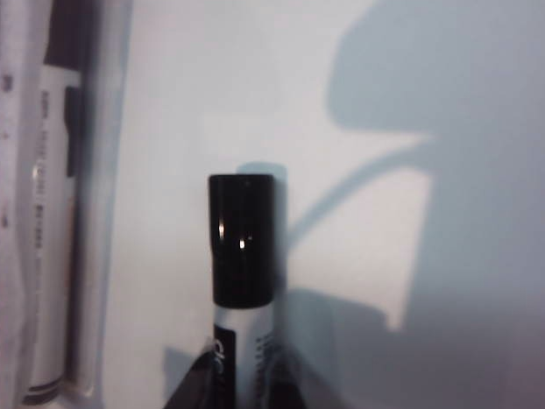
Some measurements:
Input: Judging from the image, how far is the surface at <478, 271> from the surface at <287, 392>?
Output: Roughly 1.7 inches.
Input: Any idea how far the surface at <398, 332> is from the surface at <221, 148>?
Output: Roughly 2.4 inches.
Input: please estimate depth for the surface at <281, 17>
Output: Roughly 3.5 inches.
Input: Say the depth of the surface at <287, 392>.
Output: Roughly 3.1 inches.
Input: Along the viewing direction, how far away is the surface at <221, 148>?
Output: Roughly 4.0 inches.
